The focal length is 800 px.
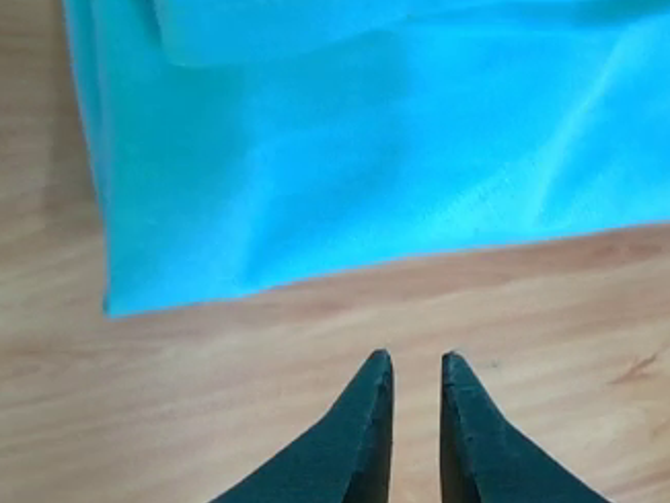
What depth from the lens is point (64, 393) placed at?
0.208m

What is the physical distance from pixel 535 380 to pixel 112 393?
15.1 centimetres

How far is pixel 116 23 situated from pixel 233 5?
0.94 inches

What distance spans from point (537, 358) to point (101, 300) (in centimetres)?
15.4

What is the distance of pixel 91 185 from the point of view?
0.181m

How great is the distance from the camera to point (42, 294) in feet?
0.626

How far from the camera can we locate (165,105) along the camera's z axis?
6.34 inches

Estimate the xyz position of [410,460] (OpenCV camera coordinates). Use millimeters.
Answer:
(27, 74, 281)

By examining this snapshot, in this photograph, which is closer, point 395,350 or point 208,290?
point 208,290

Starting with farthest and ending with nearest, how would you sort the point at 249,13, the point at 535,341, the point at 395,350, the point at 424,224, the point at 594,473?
the point at 594,473 > the point at 535,341 > the point at 395,350 > the point at 424,224 > the point at 249,13

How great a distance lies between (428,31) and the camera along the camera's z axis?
0.579 ft

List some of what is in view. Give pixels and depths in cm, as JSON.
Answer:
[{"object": "teal cloth", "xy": [469, 56], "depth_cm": 18.2}]

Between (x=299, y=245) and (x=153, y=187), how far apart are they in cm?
3.8

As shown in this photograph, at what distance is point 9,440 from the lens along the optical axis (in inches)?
8.24

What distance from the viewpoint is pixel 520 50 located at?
0.603 feet

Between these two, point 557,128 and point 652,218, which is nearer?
point 557,128

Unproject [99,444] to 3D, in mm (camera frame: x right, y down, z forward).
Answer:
(-63, 52, 221)

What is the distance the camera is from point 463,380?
12.7cm
